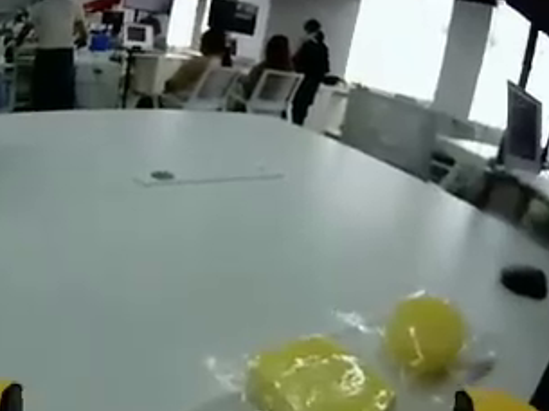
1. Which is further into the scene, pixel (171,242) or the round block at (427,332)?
It's pixel (171,242).
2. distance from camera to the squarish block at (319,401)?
Its depth is about 216 millimeters.
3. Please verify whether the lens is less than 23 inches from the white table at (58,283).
yes
